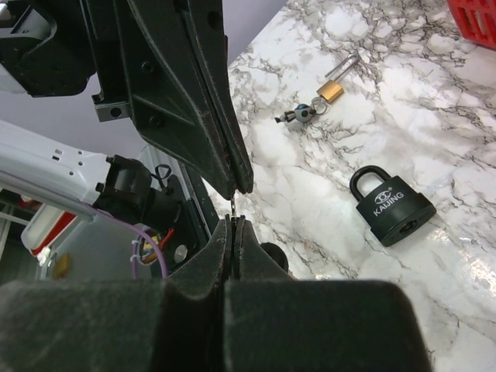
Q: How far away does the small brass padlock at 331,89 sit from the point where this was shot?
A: 42.3 cm
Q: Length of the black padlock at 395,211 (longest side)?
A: 8.7 cm
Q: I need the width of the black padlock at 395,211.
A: 5.1 cm
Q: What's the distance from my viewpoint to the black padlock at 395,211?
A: 27.8 cm
